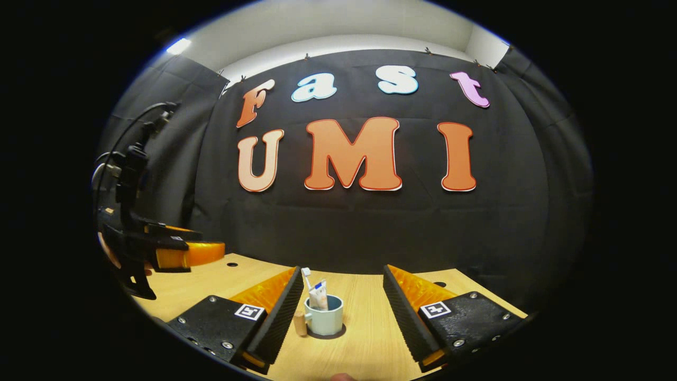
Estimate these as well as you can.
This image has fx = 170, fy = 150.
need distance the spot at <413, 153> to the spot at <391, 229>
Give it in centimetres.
32 centimetres
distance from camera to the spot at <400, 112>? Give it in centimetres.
57 centimetres
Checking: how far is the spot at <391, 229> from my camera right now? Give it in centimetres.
59 centimetres
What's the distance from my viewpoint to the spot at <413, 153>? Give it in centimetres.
55 centimetres
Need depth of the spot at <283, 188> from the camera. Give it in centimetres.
71 centimetres
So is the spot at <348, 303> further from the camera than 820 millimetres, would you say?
no
